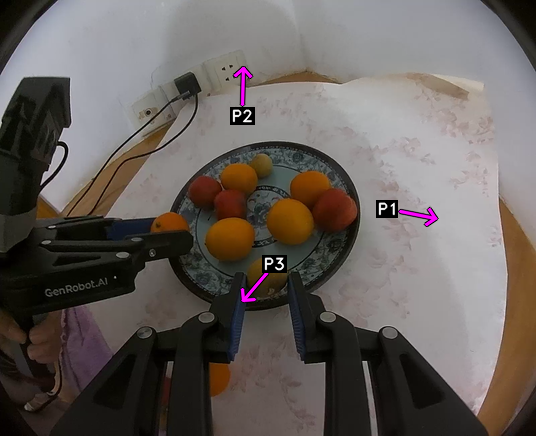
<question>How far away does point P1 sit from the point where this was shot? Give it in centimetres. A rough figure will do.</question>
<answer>15 centimetres</answer>
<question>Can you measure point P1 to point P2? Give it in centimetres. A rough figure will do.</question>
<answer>44 centimetres</answer>
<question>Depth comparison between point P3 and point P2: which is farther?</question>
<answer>point P2</answer>
